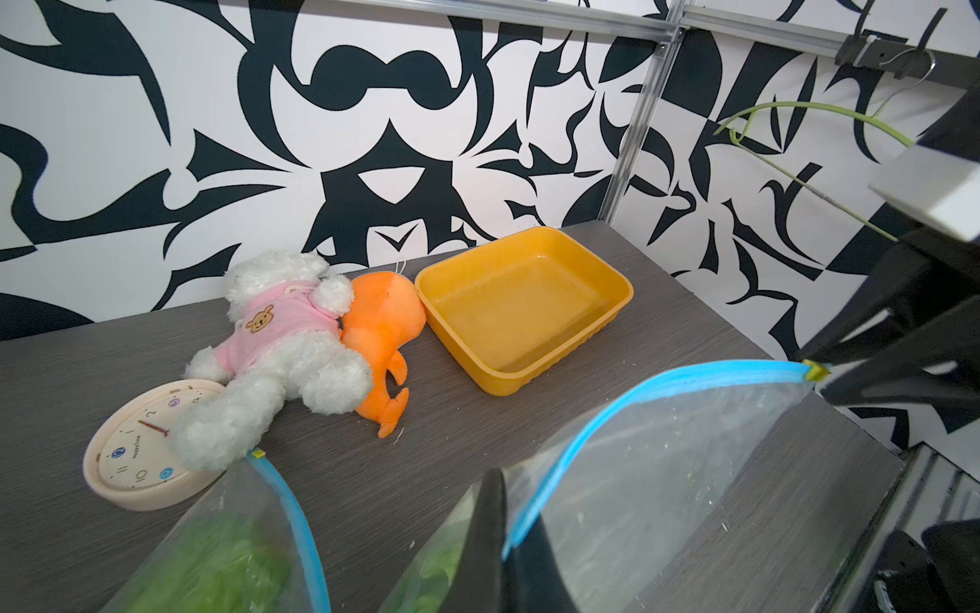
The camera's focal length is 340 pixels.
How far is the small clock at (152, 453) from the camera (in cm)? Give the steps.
True span ≈ 12.1 cm
Edge pixels: (151, 509), (154, 388)
Apparent span = sqrt((154 - 151)^2 + (509 - 388)^2) = 121 px
Depth = focal length * true span / apparent span = 340 * 12.1 / 121 = 34.0 cm
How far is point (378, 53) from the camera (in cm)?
48.4
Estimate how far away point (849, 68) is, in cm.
52.6
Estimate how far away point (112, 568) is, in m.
0.308
